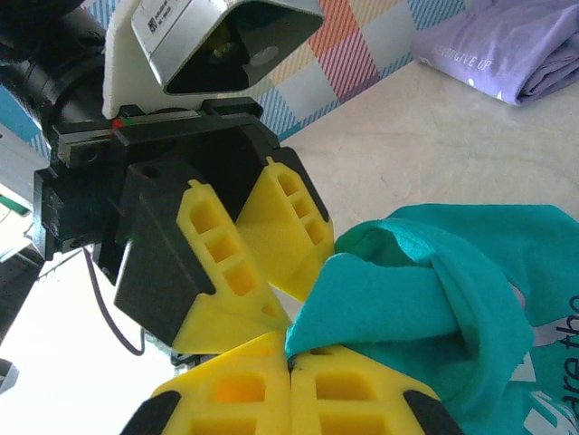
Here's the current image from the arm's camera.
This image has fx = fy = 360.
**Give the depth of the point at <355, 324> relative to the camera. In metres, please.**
0.086 m.

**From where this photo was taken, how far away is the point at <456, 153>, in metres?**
0.410 m.

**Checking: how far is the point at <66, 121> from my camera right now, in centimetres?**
14.7 cm.

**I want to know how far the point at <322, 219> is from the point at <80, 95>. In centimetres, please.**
11.4 cm.

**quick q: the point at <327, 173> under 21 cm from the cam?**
No.

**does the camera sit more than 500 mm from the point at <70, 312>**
Yes.

